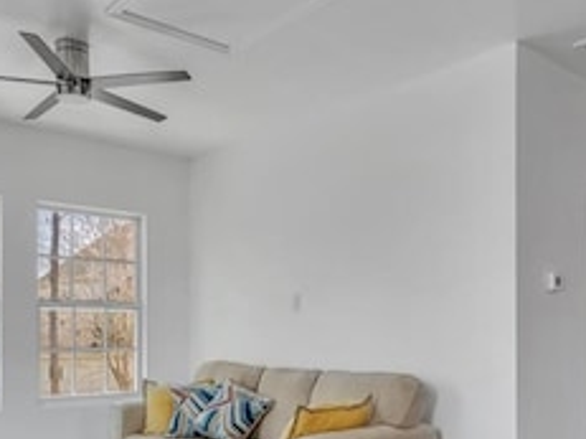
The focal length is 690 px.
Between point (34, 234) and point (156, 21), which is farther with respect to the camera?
point (34, 234)

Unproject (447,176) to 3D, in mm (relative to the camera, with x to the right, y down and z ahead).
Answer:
(865, -214, 3876)

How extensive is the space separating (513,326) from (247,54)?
1982mm

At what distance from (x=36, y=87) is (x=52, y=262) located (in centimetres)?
141

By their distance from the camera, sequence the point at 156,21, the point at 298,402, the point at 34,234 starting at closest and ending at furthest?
1. the point at 156,21
2. the point at 298,402
3. the point at 34,234

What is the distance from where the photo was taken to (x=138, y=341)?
5.58m

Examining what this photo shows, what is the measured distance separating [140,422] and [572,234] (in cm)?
295

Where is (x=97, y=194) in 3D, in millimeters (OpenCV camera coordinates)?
(-1502, -158, 5449)

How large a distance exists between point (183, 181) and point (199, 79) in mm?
1910

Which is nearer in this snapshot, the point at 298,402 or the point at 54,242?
the point at 298,402

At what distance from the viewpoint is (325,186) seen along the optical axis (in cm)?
469

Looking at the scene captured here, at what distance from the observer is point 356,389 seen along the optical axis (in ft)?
12.8

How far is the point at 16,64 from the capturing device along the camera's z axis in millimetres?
3983

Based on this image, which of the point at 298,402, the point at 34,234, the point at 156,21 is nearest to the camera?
the point at 156,21

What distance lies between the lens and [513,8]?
3.26 metres

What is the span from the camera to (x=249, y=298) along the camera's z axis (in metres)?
5.21

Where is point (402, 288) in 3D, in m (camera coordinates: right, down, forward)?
(0.65, 0.42, 4.04)

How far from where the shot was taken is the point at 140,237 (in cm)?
573

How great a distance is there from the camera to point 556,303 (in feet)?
12.2

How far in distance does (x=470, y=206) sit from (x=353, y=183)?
3.12 ft

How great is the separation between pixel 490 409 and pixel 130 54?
2.65 meters

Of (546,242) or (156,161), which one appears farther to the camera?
(156,161)

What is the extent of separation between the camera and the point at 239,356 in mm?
5206
